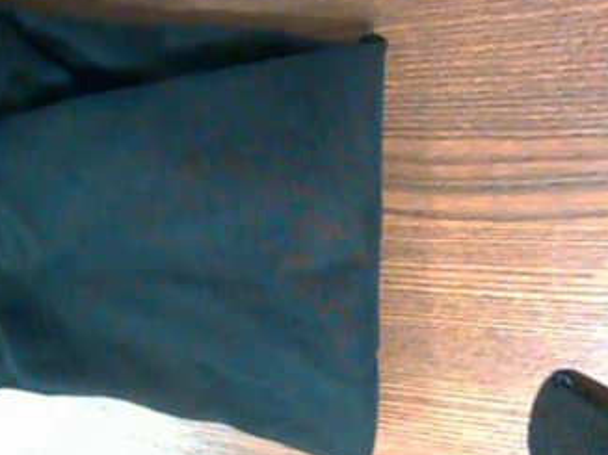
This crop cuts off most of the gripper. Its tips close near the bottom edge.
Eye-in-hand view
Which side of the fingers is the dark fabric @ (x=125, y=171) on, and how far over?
left: 2.0 inches
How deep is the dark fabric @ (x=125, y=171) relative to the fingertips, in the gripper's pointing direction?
6.0 inches
